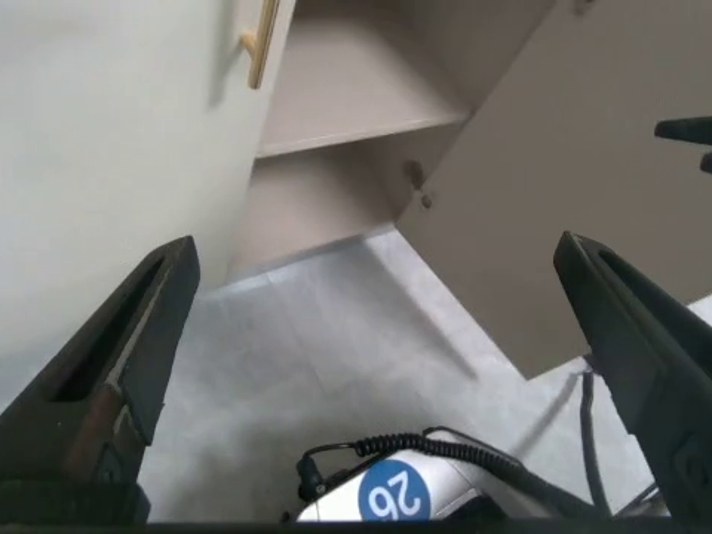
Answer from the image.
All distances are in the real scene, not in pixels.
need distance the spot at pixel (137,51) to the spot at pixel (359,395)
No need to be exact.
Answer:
71 cm
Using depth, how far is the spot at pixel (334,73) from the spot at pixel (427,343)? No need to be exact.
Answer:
57 cm
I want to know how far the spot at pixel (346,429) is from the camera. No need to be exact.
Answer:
87 cm
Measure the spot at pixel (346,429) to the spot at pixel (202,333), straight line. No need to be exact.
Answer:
31 cm
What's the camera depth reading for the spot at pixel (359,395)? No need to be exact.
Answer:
91 cm
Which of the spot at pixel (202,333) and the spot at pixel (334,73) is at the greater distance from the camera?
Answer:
the spot at pixel (202,333)
